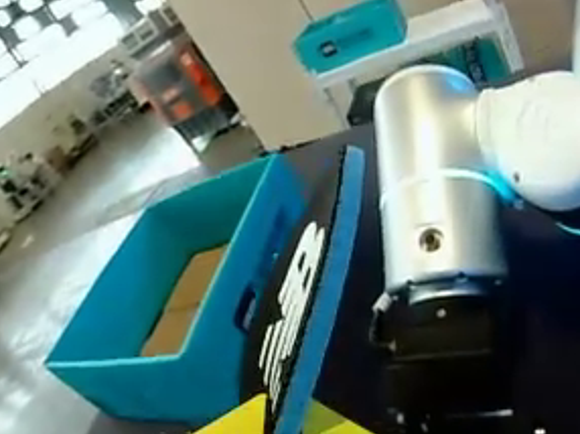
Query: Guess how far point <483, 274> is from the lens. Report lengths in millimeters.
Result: 265
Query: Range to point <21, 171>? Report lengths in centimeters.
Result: 658.2
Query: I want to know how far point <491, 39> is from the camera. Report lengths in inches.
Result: 54.7
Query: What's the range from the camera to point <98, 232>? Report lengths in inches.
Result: 160.9
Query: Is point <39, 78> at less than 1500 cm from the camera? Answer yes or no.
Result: Yes.
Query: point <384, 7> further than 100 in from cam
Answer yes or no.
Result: No.
